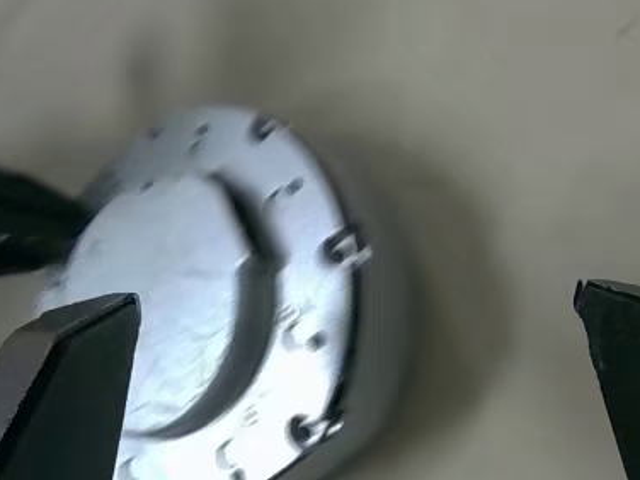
- Estimate the distance that separates pixel (295, 440) and pixel (329, 441). In millimetres, please.
- 7 mm
- Estimate the distance that separates pixel (286, 109) and pixel (502, 194).
(1) 40 mm
(2) 25 mm
(3) 15 mm
(4) 64 mm
- (4) 64 mm
- Estimate the distance that separates pixel (29, 462) and pixel (123, 203).
(1) 167 mm
(2) 96 mm
- (2) 96 mm
- From the camera, how far is pixel (29, 462)?
(1) 102 mm
(2) 63 mm
- (2) 63 mm
- How far off is pixel (286, 109) from whoever took this picture?
(1) 485 mm
(2) 293 mm
(3) 804 mm
(4) 177 mm
- (4) 177 mm
- For this image, determine the depth of pixel (295, 440).
(1) 125 mm
(2) 70 mm
(3) 39 mm
- (1) 125 mm
